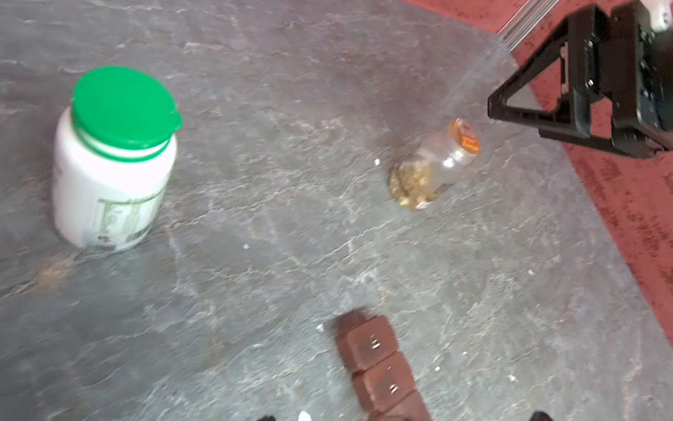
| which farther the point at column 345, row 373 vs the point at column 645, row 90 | The point at column 345, row 373. |
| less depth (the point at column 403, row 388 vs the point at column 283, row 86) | The point at column 403, row 388. |
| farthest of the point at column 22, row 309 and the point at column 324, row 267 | The point at column 324, row 267. |
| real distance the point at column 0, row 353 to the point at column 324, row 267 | 190 mm. |
